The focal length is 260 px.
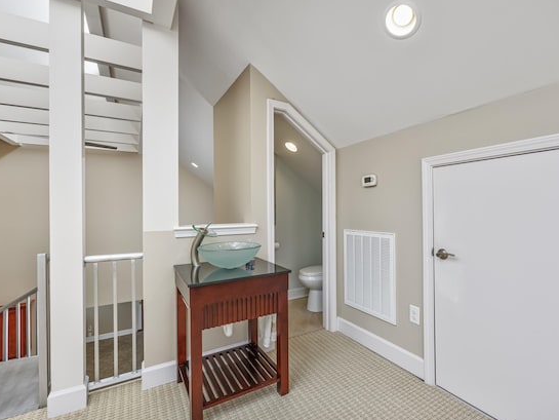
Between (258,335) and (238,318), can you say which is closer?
(238,318)

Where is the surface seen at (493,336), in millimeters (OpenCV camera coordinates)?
(1195, 702, 1429)

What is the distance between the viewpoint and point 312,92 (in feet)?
6.88

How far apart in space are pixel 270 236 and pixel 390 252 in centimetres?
95

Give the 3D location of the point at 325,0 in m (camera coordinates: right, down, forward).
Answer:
(0.27, -1.20, 1.50)

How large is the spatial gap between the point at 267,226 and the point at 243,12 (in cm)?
154

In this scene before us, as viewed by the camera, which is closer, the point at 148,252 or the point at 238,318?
the point at 238,318

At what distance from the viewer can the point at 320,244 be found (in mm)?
3784

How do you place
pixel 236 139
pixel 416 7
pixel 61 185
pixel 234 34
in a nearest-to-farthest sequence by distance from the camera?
1. pixel 416 7
2. pixel 61 185
3. pixel 234 34
4. pixel 236 139

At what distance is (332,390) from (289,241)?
2.03m

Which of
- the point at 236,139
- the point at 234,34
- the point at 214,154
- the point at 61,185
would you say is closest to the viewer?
the point at 61,185

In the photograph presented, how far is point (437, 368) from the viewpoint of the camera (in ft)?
5.54

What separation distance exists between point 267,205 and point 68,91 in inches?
56.9

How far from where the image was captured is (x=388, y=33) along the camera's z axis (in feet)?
4.76

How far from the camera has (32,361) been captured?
2.02 m

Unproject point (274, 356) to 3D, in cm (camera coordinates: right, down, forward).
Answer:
(-4, 119, 214)

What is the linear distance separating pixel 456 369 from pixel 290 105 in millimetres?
2267

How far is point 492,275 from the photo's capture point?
144cm

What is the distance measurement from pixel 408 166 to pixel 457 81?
1.93 ft

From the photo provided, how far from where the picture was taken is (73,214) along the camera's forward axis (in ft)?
5.29

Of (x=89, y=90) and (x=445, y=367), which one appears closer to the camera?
(x=445, y=367)

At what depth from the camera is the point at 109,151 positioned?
4291mm

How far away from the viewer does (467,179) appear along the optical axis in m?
1.53
